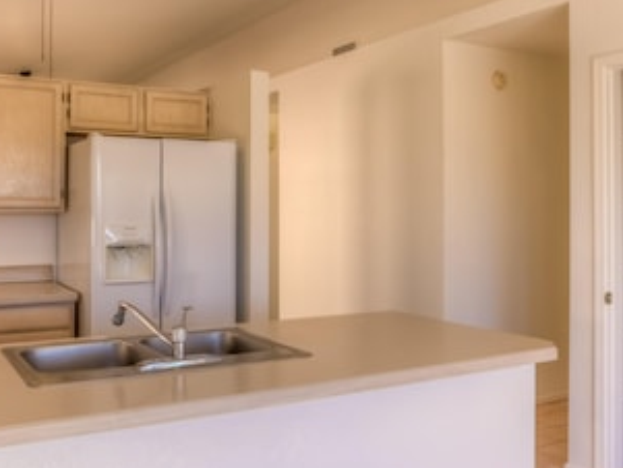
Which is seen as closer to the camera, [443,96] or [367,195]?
[443,96]

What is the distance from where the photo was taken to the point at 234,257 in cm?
382

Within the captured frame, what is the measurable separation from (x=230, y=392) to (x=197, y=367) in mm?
288

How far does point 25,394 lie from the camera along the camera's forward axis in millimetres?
1544

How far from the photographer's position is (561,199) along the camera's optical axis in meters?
4.58

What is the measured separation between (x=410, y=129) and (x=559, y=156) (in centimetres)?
107

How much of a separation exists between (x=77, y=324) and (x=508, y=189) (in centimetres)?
270

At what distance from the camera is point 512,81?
4261 mm

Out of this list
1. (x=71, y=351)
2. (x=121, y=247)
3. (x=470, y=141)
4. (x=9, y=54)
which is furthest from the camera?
(x=9, y=54)

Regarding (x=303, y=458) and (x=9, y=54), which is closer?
(x=303, y=458)

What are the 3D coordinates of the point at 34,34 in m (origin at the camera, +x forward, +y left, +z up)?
(5.44, 2.33, 1.68)

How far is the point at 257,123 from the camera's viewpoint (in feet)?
12.6

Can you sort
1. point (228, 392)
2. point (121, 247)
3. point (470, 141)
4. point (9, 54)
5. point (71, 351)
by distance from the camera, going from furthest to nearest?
point (9, 54), point (470, 141), point (121, 247), point (71, 351), point (228, 392)

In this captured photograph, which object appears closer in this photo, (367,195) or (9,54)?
(367,195)

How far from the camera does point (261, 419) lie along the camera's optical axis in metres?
1.79

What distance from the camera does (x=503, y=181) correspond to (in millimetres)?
4255

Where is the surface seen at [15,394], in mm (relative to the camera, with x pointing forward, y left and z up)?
(1541, 691, -372)

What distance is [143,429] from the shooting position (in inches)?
63.8

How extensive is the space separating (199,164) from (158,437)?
2194mm

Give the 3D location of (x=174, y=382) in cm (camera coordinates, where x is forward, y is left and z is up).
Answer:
(168, 35, -37)

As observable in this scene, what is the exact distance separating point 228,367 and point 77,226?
2132 millimetres

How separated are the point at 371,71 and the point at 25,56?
366cm

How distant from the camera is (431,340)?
7.38 ft
